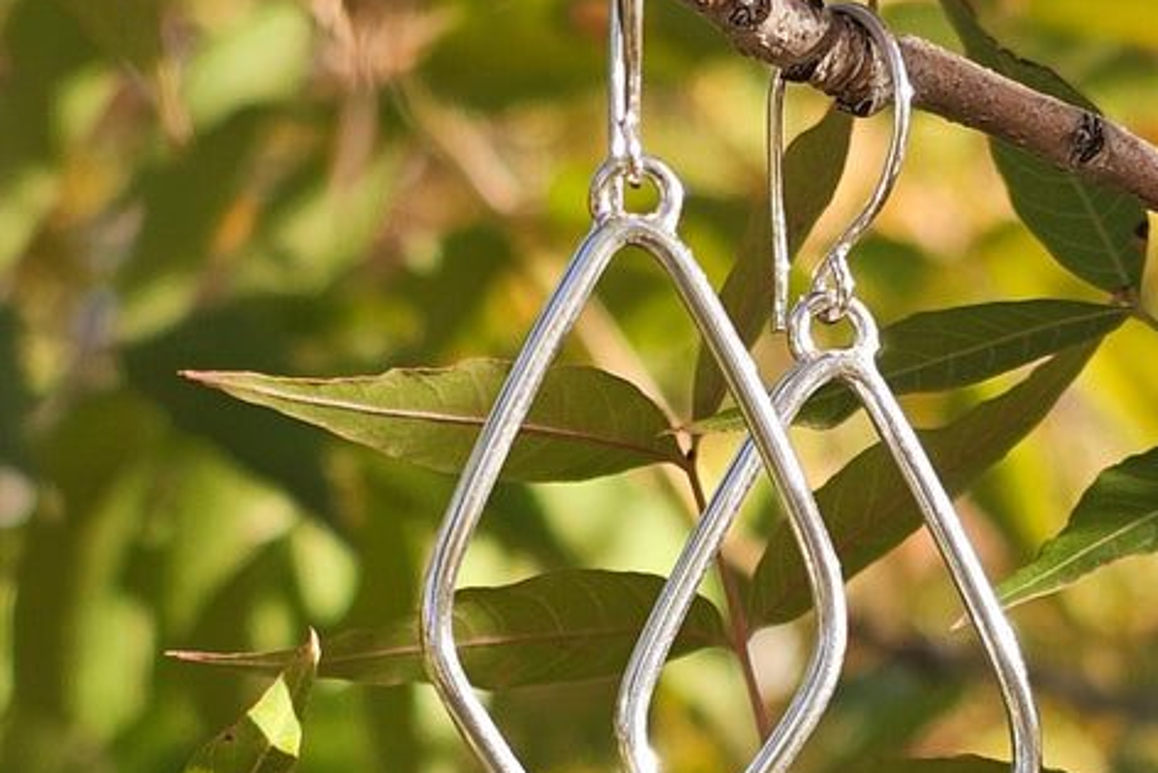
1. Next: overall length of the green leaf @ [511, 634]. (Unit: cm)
3.1 centimetres.
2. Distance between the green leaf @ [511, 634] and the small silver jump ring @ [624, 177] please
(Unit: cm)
2.7 centimetres.
